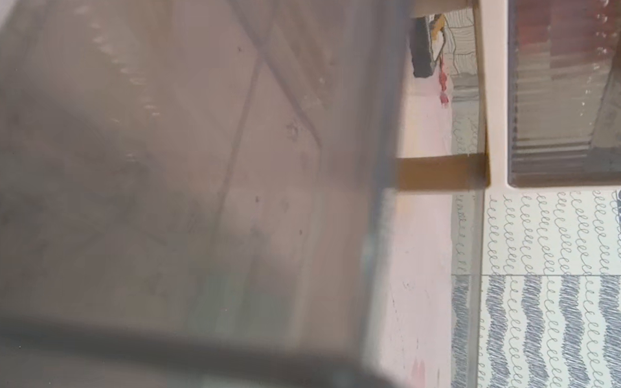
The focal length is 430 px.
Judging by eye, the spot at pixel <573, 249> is 26 inches from the camera.
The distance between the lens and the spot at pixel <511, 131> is 6 inches.
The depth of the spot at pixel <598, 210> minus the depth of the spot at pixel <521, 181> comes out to 19 inches.
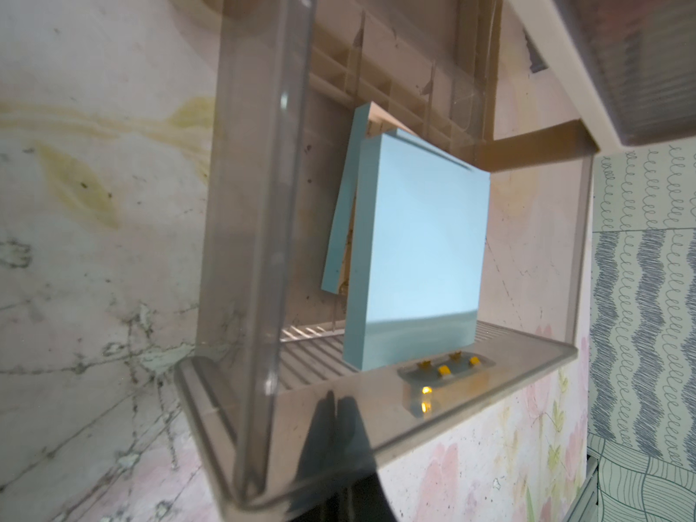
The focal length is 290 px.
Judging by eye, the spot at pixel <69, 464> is 3 inches from the camera.
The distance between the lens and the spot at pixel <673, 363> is 20 inches.
